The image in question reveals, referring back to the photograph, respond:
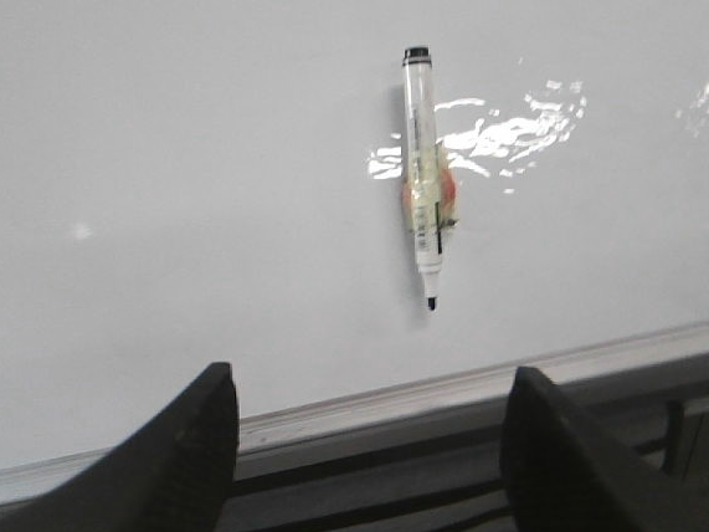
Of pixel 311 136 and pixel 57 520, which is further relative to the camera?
pixel 311 136

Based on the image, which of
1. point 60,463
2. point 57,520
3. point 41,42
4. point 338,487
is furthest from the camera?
point 338,487

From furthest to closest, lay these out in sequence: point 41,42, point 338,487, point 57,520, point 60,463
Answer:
1. point 338,487
2. point 60,463
3. point 41,42
4. point 57,520

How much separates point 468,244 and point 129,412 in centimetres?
21.3

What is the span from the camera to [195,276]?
345 mm

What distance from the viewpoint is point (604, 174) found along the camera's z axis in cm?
34.4

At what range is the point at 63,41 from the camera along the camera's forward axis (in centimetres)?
32.8

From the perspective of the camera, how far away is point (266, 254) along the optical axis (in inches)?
13.58

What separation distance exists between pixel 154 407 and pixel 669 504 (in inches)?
12.62

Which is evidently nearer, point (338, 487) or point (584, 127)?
point (584, 127)

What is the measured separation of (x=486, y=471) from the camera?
1.498 ft

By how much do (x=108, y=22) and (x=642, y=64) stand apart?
0.962ft

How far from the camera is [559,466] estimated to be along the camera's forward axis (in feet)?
0.288

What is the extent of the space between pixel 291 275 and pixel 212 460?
250 millimetres

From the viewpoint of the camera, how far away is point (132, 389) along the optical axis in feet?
1.155

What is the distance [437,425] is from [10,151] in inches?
11.09

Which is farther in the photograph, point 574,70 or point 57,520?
point 574,70

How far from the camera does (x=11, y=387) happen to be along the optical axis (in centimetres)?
35.0

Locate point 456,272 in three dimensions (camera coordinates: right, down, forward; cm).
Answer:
(5.8, 0.4, 34.9)

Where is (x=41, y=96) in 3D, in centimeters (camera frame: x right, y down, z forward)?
(-16.7, -9.1, 33.1)

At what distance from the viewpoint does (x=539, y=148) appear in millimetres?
342

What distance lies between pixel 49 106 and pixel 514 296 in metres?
0.277

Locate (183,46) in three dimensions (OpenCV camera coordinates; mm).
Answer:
(-92, -118, 330)
